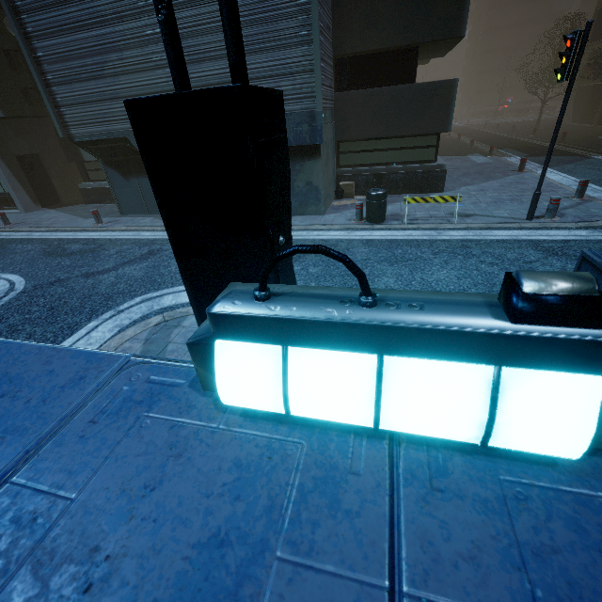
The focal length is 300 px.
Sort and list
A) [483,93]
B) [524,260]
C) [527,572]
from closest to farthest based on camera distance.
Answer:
[527,572]
[524,260]
[483,93]

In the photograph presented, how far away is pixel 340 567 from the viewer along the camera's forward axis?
2.30ft

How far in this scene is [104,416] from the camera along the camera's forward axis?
114 cm

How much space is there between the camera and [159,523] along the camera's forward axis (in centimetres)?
81

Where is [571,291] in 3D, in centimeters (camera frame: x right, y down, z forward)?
(62, -2, 69)

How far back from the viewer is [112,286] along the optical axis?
6.88 m

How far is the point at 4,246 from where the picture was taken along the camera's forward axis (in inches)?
410

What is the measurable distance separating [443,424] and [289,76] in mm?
9711

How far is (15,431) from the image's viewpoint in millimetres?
1119

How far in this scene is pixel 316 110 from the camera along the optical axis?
27.5 ft

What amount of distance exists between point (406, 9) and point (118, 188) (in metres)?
11.8

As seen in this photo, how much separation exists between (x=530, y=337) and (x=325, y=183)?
10272 mm

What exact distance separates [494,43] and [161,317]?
74.4 meters

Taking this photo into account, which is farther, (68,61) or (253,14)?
(68,61)

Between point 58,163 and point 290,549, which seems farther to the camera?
point 58,163

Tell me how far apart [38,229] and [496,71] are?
7435 centimetres

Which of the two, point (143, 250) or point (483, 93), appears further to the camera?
point (483, 93)

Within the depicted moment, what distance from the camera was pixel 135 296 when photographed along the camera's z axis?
6.34 metres

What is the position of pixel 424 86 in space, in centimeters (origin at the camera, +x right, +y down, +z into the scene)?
(405, -704, 986)

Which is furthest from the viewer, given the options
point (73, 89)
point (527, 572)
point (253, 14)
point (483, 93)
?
point (483, 93)

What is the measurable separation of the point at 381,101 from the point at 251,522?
12.5m

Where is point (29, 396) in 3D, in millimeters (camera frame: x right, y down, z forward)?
(-1144, 402, 1269)

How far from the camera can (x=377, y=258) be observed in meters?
6.94
